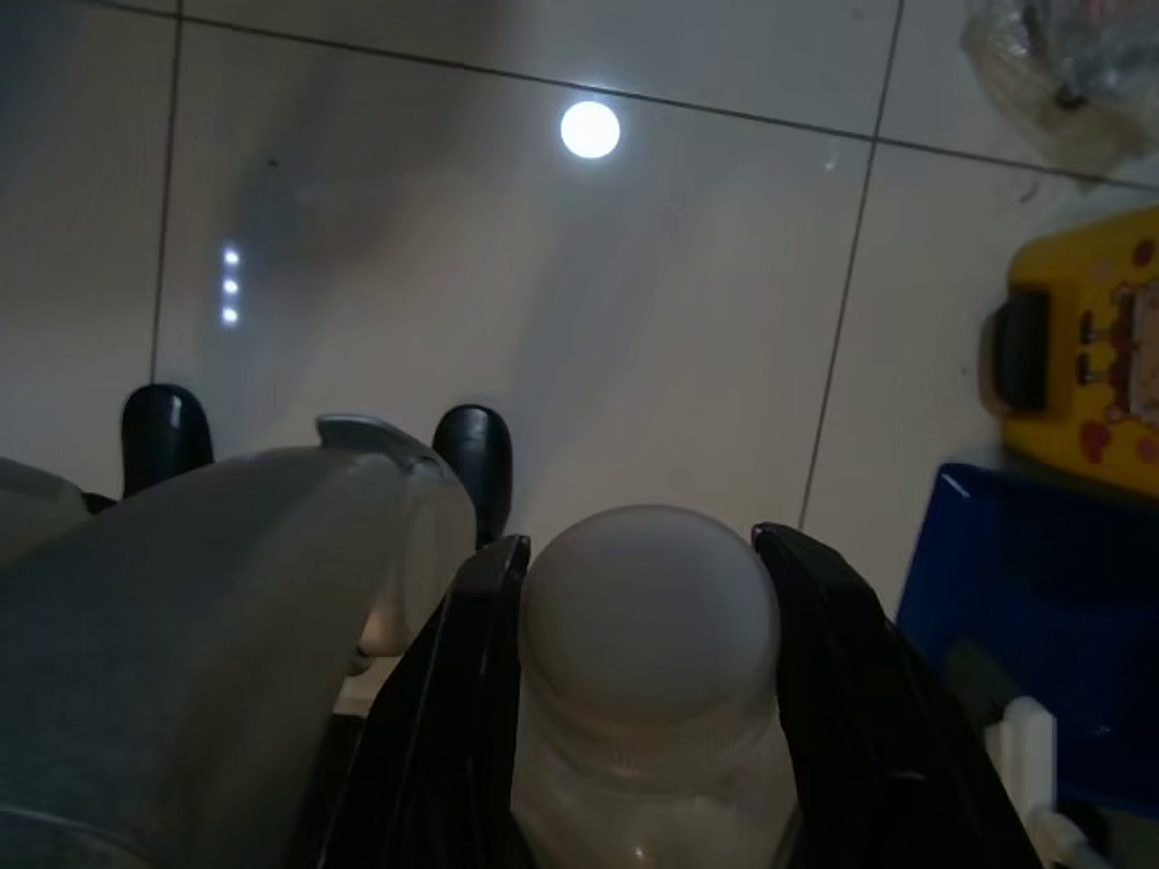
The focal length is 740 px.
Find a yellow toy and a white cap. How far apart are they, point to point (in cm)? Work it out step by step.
Yellow toy: pixel (1089, 344), depth ≈ 51.9 cm
White cap: pixel (647, 618), depth ≈ 8.9 cm
Difference in the image plane ≈ 35.8 cm
Depth difference = 51.9 - 8.9 = 43.0 cm
Straight-line distance = sqrt(difference in the image plane^2 + depth difference^2) = sqrt(35.8^2 + 43.0^2) = 56.0 cm
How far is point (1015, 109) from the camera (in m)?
0.580
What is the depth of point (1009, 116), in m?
0.582
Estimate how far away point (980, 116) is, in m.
0.584
